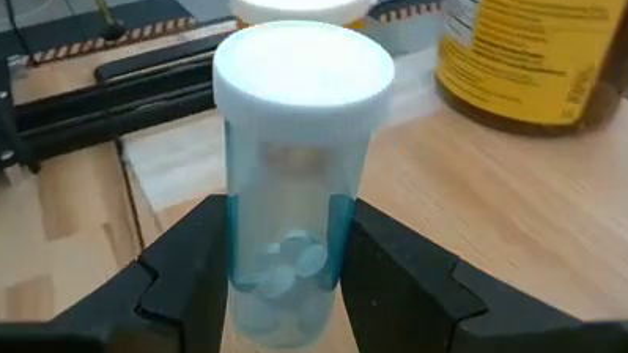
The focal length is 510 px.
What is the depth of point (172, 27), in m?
2.754
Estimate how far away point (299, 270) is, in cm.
9.2
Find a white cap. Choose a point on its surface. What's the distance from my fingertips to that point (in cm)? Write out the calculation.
Where the fingertips would meet: at (291, 213), depth ≈ 10.9 cm
White cap: at (302, 73), depth ≈ 7.8 cm
Ahead = object depth − fingertip depth = 7.8 − 10.9 = -3.1 cm
Right of the fingertips ≈ -0.1 cm
Down from the fingertips ≈ -2.7 cm
Total distance = √(ahead² + right² + down²) = √((-3.1)² + (-0.1)² + (-2.7)²) = 4.1 cm
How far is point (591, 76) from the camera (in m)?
0.174
